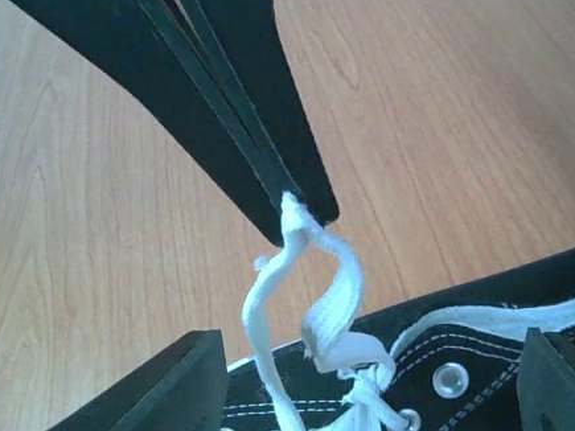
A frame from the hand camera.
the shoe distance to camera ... 13.5 centimeters
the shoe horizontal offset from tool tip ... right 0.6 centimeters
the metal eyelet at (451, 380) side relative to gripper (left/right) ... right
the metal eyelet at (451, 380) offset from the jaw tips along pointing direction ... 2.7 centimeters
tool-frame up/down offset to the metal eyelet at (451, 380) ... down 3.4 centimeters
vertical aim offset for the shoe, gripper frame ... down 4.0 centimeters
